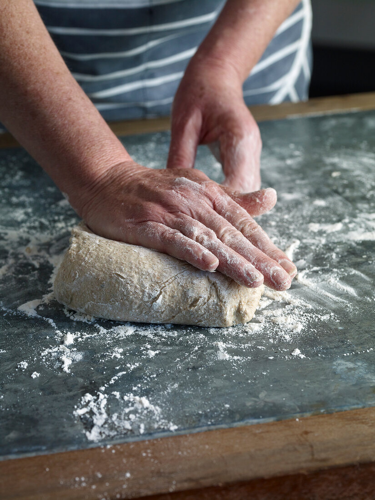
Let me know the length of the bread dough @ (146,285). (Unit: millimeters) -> close to 175 millimeters
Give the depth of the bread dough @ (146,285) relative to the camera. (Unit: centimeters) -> I'd say 62.9 centimeters.
